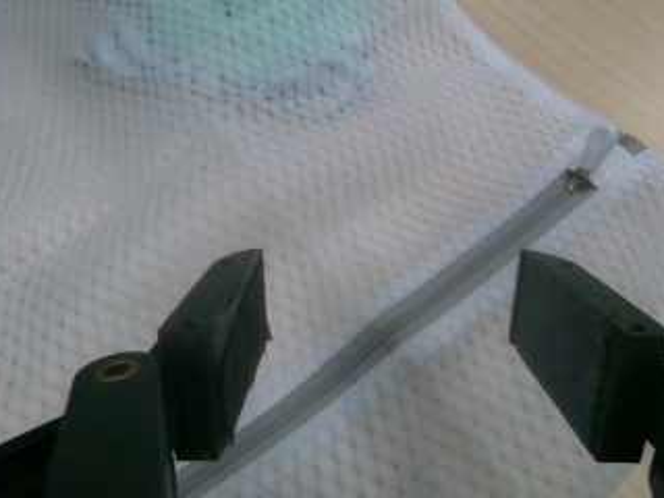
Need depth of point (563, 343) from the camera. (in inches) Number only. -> 3.2
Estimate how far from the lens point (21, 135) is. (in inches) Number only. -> 8.0
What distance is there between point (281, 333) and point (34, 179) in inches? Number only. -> 5.0
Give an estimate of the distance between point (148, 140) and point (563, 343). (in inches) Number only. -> 7.2
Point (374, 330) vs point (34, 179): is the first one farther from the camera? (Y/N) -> N
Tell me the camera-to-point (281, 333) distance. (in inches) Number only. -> 6.5
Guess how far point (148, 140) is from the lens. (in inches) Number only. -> 7.9
